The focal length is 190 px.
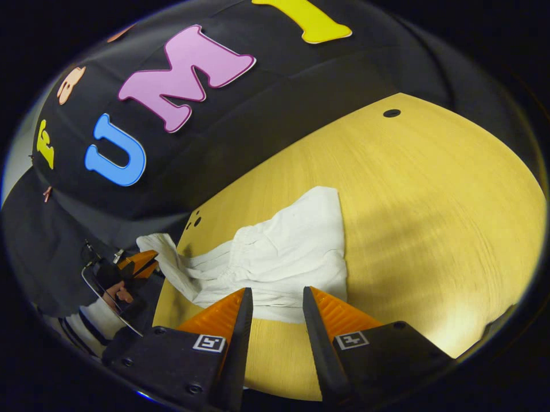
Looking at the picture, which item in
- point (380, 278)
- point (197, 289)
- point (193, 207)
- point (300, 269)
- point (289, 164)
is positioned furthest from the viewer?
point (193, 207)

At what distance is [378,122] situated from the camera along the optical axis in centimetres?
38.0

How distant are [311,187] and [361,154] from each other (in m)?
0.138

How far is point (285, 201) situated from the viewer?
0.402 meters

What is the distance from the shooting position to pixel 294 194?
1.308 ft

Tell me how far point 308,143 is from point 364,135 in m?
0.196

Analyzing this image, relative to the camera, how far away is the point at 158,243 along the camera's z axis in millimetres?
362

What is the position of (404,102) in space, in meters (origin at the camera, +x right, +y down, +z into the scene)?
(0.390, -0.358, 0.363)

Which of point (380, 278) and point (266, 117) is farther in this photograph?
point (266, 117)

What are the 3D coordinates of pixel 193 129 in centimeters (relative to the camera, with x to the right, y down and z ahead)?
(-27.0, -29.3, 51.9)

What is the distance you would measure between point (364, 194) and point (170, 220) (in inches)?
34.20

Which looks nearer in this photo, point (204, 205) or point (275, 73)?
point (275, 73)

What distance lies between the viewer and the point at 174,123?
1.603 feet

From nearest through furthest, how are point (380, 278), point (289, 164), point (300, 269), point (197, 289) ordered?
point (380, 278)
point (300, 269)
point (197, 289)
point (289, 164)

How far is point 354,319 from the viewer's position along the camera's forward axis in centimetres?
8.3

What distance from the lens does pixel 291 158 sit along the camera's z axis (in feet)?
1.737

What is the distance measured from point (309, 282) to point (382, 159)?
274 millimetres

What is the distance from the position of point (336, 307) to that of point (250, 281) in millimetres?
204

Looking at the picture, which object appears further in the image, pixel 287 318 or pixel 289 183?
pixel 289 183

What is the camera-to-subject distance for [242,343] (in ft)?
0.224

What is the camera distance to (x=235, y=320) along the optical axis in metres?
0.089

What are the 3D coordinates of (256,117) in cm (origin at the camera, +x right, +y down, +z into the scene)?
(-5.7, -32.5, 52.3)

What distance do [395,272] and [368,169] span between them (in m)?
0.213
